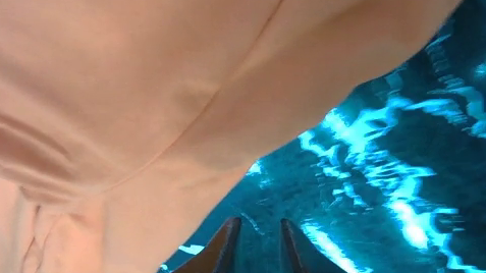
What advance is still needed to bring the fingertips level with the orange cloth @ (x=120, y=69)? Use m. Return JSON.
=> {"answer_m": 0.061}
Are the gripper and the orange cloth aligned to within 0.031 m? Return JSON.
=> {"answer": false}
